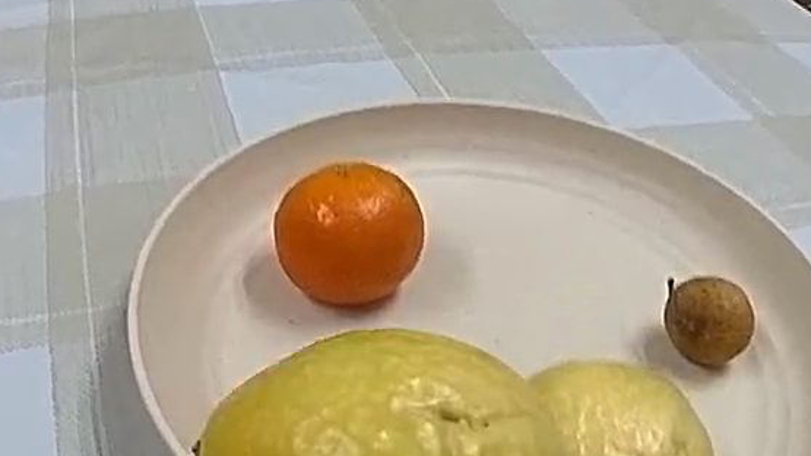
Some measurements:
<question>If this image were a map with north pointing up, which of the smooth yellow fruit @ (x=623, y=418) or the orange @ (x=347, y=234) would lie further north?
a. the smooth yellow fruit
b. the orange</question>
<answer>b</answer>
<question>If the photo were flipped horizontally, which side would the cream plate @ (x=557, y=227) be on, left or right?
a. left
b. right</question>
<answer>a</answer>
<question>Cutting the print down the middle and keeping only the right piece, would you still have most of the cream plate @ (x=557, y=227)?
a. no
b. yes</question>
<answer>b</answer>
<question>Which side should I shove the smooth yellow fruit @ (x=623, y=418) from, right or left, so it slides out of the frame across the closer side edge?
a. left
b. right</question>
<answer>a</answer>
